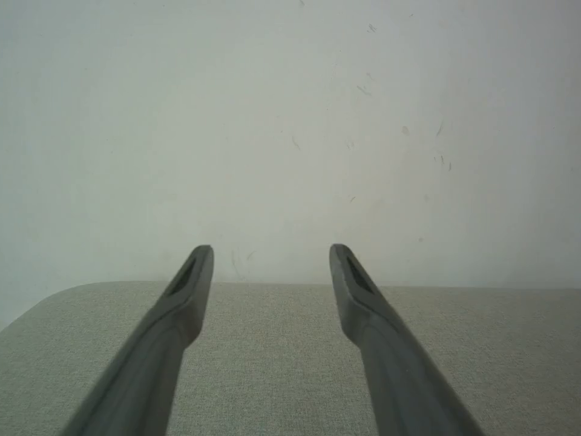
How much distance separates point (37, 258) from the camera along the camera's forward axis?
0.637 m

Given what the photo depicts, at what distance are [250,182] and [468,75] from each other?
436 millimetres

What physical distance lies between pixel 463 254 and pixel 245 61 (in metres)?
0.580

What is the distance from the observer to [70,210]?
23.65 inches

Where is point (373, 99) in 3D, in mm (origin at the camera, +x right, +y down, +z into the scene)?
(147, -211, 542)

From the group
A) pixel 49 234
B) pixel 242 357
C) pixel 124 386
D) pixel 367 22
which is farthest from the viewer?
pixel 49 234

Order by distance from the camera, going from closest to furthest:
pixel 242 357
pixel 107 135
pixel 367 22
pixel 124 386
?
pixel 124 386, pixel 242 357, pixel 367 22, pixel 107 135

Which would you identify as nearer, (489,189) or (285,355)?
(285,355)

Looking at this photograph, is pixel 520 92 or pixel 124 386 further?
pixel 520 92

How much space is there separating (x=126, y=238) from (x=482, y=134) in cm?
73.8

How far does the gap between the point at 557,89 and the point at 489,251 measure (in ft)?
1.069

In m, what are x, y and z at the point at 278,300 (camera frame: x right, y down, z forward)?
(-0.019, 0.124, 0.442)

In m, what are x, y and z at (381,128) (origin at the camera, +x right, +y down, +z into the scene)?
(0.167, -0.165, 0.557)

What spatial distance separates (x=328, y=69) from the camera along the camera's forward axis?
0.526 metres

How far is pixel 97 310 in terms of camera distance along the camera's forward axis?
414mm

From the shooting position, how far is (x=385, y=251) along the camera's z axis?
635 millimetres

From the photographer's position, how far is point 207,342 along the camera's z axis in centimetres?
34.2

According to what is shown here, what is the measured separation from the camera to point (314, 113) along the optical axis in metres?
0.548

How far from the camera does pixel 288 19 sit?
50.3cm

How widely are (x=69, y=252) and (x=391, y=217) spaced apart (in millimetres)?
699

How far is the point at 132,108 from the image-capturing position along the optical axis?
542 millimetres

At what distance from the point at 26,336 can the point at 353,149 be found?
58.0cm

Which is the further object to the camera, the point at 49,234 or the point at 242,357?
the point at 49,234
